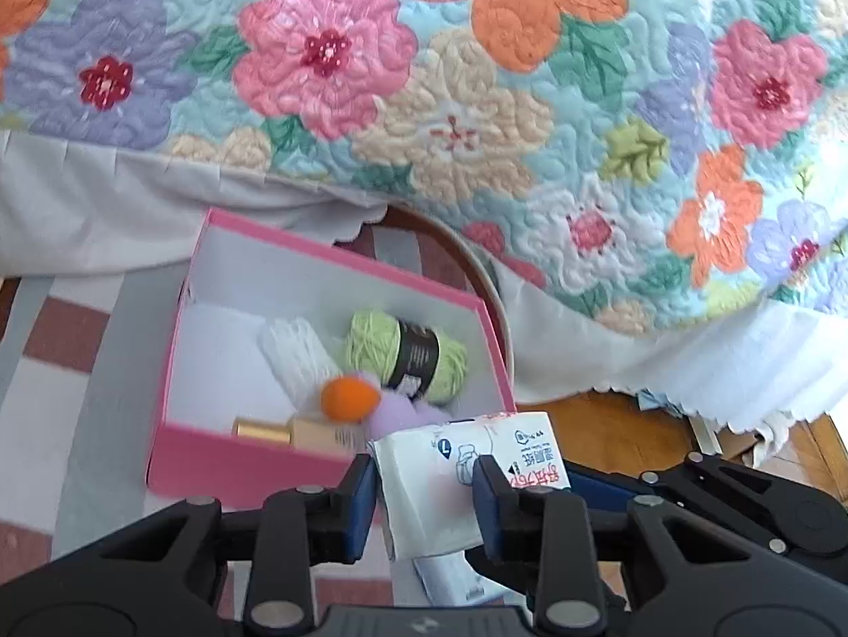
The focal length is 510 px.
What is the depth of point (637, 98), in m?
0.35
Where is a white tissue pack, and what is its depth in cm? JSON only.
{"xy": [426, 465], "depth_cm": 15.2}
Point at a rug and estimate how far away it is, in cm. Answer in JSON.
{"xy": [32, 456], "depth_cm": 27.8}
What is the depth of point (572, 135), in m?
0.39
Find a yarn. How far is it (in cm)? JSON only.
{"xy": [377, 338], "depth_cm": 45.4}
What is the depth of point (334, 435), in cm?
40.6
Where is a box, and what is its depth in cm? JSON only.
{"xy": [249, 273], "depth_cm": 43.4}
